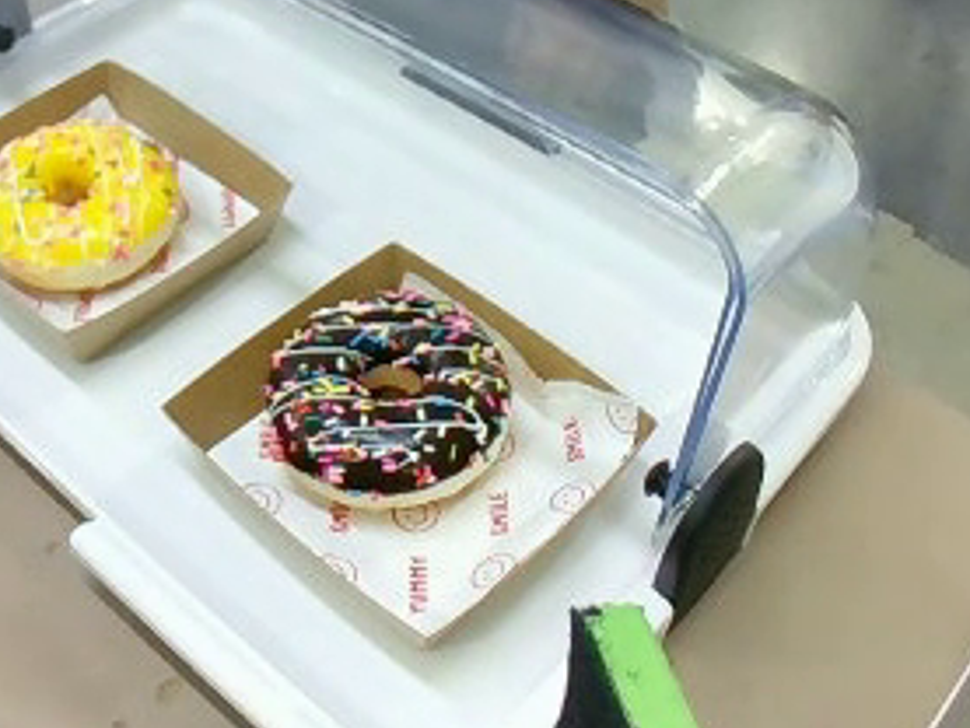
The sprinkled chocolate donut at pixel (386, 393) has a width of 0.09 meters.
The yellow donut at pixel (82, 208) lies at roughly 0.55 meters from the camera.
